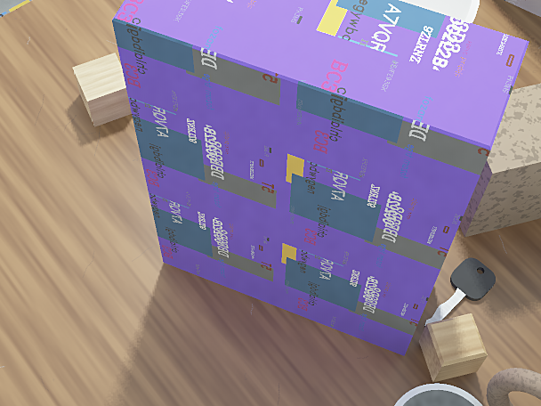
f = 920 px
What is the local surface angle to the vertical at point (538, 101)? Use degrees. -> Approximately 90 degrees
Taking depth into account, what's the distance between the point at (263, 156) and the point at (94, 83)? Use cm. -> Approximately 20 centimetres
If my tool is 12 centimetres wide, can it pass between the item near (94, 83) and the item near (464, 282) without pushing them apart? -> Yes
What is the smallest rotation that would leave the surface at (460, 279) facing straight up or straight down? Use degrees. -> Approximately 0 degrees
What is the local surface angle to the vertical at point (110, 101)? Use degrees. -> Approximately 0 degrees
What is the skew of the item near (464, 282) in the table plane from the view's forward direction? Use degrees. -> Approximately 43 degrees
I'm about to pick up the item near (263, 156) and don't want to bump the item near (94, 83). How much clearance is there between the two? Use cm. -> Approximately 7 centimetres
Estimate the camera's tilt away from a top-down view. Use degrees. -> Approximately 29 degrees
